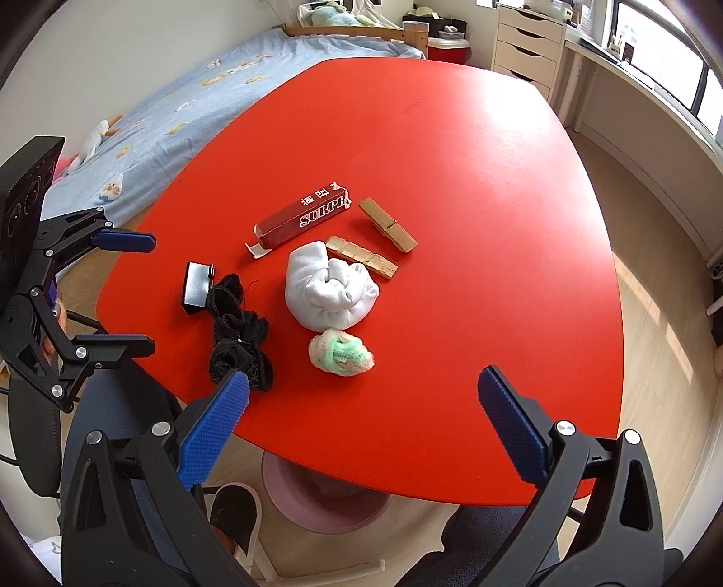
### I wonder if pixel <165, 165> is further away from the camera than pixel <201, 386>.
yes

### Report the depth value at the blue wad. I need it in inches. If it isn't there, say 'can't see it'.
can't see it

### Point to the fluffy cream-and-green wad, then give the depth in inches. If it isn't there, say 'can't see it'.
<341, 351>, 6.0 inches

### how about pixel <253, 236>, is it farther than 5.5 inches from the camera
yes

